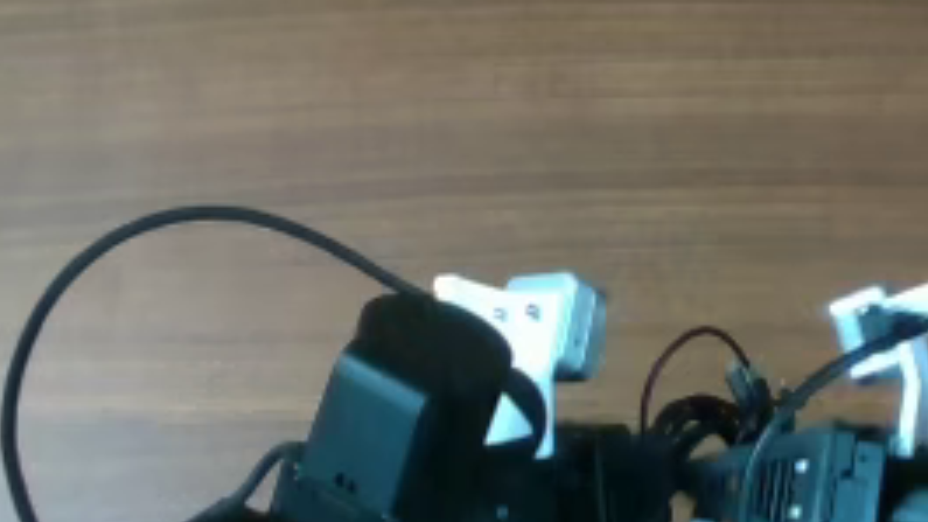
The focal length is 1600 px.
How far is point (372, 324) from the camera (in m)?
0.552
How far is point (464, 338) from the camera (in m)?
0.567
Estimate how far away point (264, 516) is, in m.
0.572
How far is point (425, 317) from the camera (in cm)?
57.0
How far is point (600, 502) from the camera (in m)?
0.639
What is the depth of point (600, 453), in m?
0.634
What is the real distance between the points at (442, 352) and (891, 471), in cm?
22.1
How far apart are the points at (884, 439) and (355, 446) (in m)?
0.233
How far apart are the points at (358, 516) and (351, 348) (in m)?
0.060
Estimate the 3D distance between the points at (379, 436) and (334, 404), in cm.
1.9
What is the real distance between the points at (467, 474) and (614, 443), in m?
0.081
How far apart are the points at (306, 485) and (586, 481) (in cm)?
12.8
